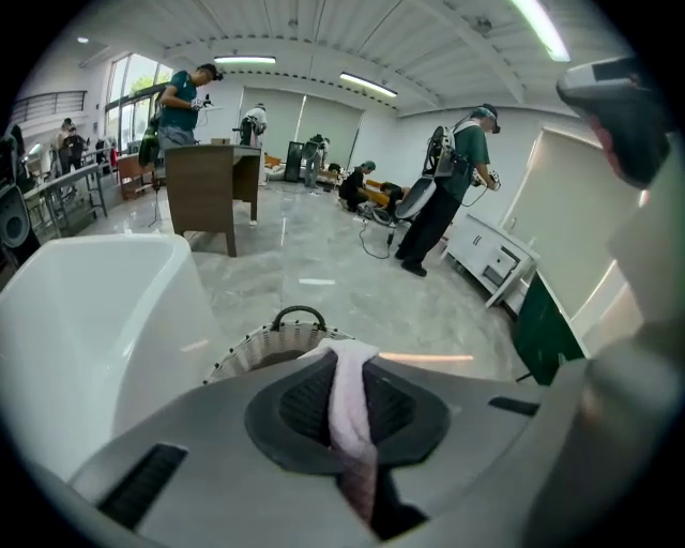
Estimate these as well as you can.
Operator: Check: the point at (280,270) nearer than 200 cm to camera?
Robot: yes
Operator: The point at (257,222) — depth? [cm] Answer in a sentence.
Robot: The point at (257,222) appears at a camera distance of 162.2 cm.
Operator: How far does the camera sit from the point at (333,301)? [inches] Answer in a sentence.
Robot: The point at (333,301) is at a depth of 40.2 in.
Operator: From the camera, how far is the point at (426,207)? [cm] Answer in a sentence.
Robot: The z-distance from the camera to the point at (426,207) is 131.7 cm.
